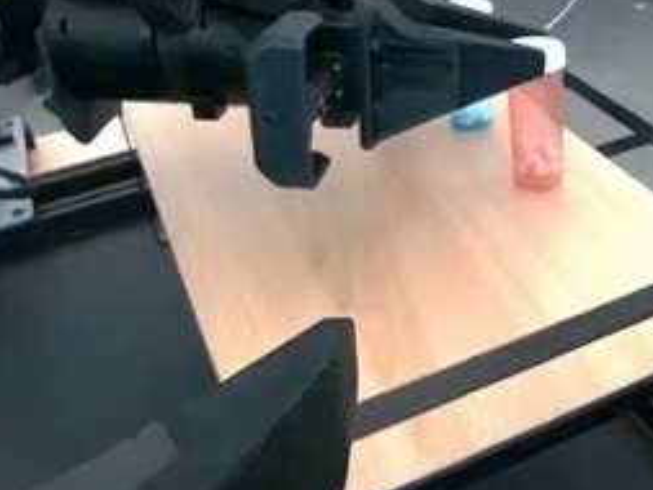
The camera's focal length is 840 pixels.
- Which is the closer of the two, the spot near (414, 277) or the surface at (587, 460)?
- the spot near (414, 277)
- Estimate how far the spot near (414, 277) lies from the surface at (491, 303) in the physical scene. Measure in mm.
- 35 mm
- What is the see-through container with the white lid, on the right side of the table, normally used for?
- Holding small items, such as pills
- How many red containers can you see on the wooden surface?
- There is one red container.
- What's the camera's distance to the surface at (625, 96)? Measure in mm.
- 2453 mm
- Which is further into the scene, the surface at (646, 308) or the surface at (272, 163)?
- the surface at (272, 163)
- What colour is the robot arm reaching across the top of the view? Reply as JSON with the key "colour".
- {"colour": "black"}
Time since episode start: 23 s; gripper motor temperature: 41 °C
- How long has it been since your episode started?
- 23 seconds
